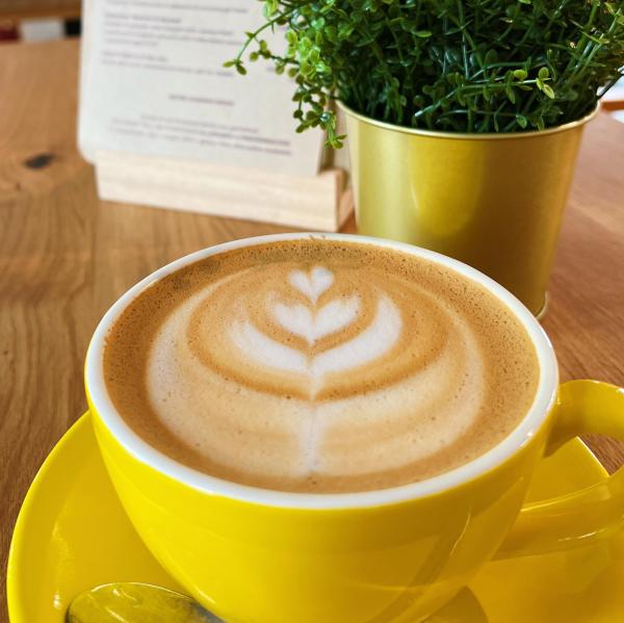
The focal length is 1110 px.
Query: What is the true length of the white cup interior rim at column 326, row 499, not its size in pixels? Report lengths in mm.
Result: 106
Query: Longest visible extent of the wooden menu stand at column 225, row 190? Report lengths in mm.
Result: 105
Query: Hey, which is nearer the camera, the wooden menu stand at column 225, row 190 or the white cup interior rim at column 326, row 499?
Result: white cup interior rim
